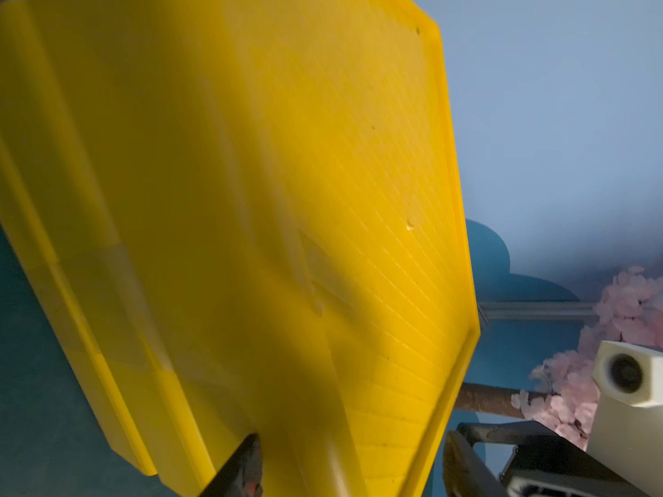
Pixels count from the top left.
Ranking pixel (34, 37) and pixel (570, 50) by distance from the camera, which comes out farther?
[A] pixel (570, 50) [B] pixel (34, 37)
A
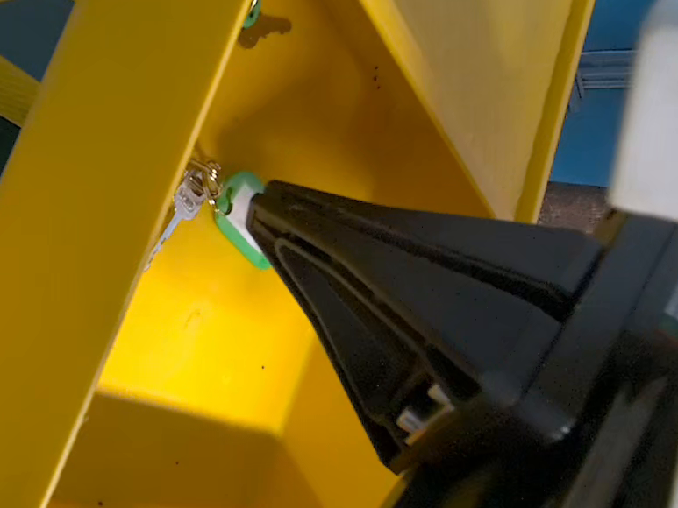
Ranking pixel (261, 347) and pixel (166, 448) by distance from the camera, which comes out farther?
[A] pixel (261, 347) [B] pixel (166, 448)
A
